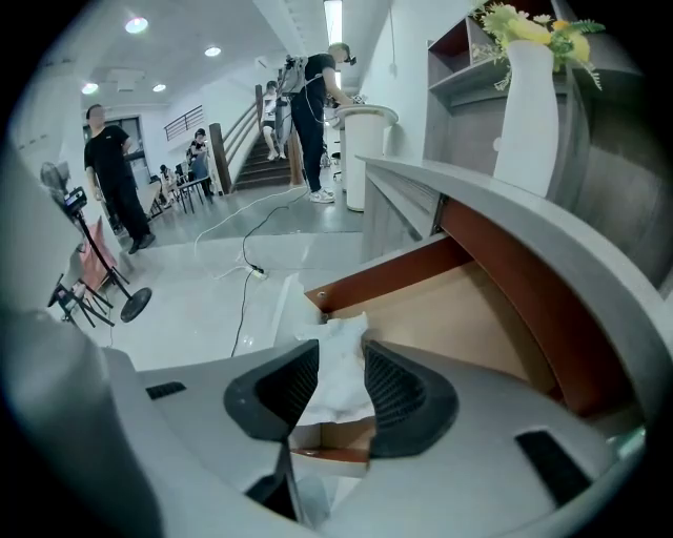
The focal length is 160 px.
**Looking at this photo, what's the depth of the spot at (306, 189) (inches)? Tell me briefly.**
The camera is separated from the spot at (306, 189) by 78.6in.

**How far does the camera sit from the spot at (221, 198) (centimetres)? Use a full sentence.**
The range from the camera to the spot at (221, 198) is 224.2cm.

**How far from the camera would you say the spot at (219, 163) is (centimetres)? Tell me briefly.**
The spot at (219, 163) sits 210.6cm from the camera.

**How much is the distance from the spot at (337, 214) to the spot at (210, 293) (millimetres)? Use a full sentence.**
Measured in 3D, the distance from the spot at (337, 214) to the spot at (210, 293) is 1113mm.

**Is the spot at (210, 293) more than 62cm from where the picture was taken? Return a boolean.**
True

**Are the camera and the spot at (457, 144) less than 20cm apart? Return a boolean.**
False

